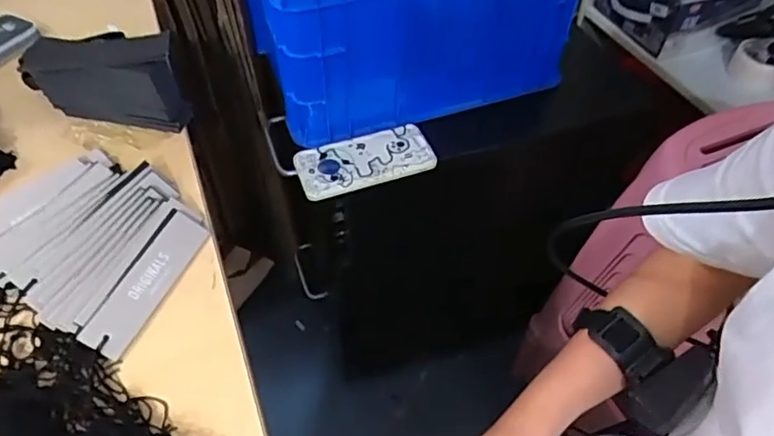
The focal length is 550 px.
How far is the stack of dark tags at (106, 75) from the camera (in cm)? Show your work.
Edge pixels: (21, 78), (192, 75)
True span ≈ 16.8 cm
Span in the image = √((192 - 21)² + (78 - 75)²) = 171 px
Distance from the camera = focal length · true span / span in the image = 550 · 16.8 / 171 = 54.0 cm
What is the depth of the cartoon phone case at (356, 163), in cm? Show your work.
Edge pixels: (298, 178), (429, 146)
True span ≈ 16.9 cm
Span in the image = √((429 - 298)² + (178 - 146)²) = 135 px
Distance from the camera = focal length · true span / span in the image = 550 · 16.9 / 135 = 68.9 cm
